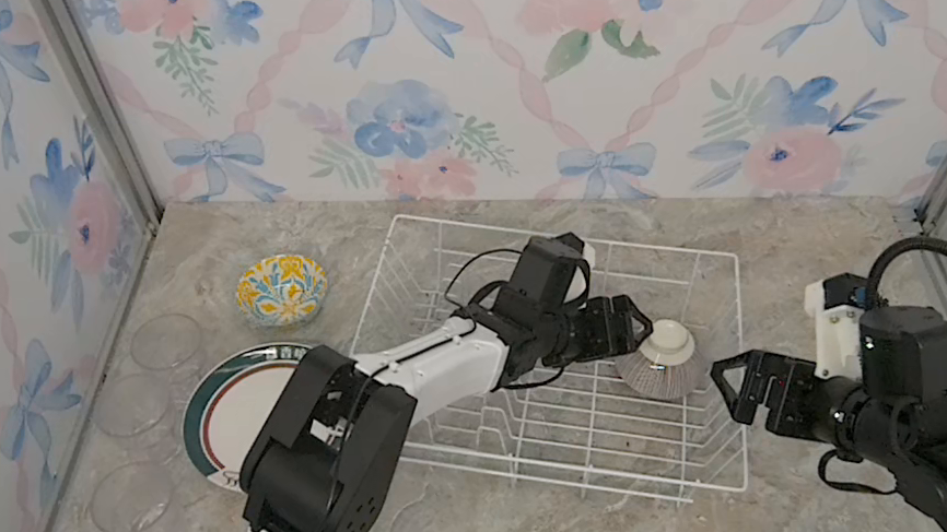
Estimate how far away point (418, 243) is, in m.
1.194
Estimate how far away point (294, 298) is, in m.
1.110
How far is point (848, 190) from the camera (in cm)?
123.6
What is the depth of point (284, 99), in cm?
111.5
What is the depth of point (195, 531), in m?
0.918
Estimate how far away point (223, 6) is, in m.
1.002
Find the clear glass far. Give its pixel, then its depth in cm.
(164, 343), 106.3 cm
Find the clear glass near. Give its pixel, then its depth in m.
(550, 470), 0.872 m
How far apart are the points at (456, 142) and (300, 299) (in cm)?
31.4
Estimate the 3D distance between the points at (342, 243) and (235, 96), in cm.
24.8
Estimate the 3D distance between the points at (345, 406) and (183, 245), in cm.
69.0
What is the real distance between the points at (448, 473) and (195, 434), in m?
0.297
